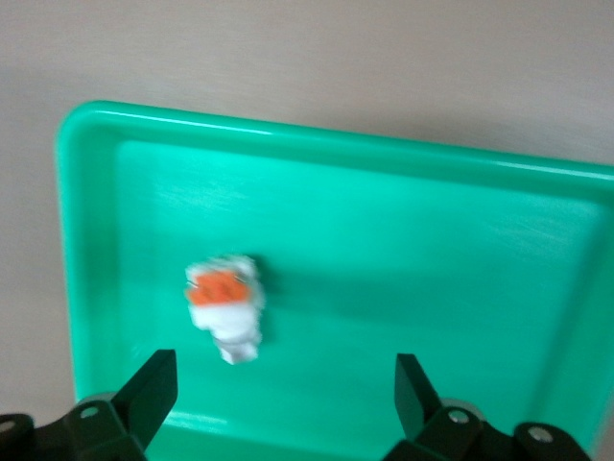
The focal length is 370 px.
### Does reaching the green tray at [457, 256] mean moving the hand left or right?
From what I can see, right.

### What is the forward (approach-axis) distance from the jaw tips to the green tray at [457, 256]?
Approx. 0.068 metres.

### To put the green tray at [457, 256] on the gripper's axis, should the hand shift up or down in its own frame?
Move the gripper up.

